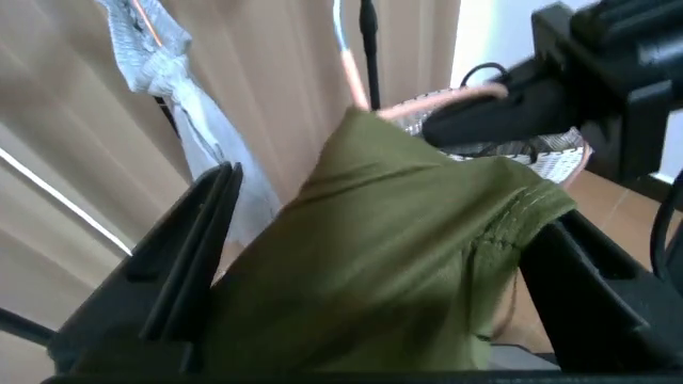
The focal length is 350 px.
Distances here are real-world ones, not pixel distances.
[request] What is the distance between point (197, 20) and point (218, 57), measured point to point?
[reply] 76 mm
[request] Estimate the distance from the camera to point (197, 20).
[reply] 609 mm
[request] I want the one farther from the camera, point (340, 98) or point (218, 57).
[reply] Point (340, 98)
